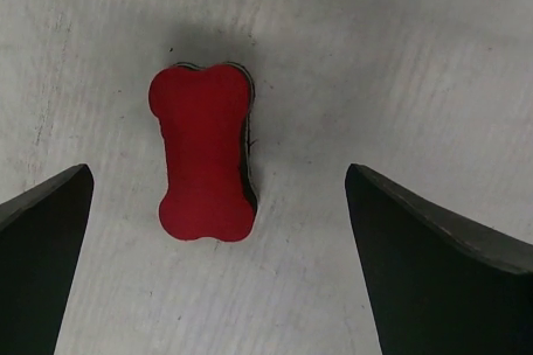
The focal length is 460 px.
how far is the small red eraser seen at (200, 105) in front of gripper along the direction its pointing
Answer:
32 mm.
